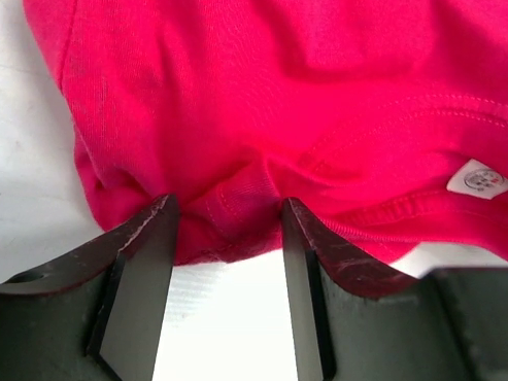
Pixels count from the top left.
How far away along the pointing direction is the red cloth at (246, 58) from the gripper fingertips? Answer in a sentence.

The gripper's remaining advance to be level with the red cloth is 2.7 cm.

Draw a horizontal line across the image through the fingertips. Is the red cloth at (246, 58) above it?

Yes.

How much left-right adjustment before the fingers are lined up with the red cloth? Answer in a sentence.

The horizontal offset in the image from the tool tip to the red cloth is 0.6 cm to the right.

